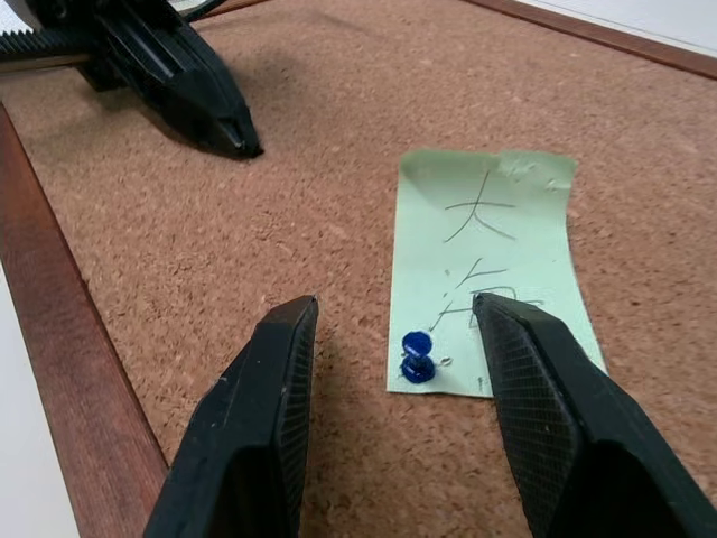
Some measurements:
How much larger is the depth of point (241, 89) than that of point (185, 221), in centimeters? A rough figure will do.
Around 6 centimetres, I think.
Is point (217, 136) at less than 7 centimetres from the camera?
No
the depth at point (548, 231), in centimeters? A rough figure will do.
Depth: 13 centimetres.
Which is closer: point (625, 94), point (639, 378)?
Point (639, 378) is nearer.
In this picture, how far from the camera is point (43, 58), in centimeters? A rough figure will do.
It's about 17 centimetres away.
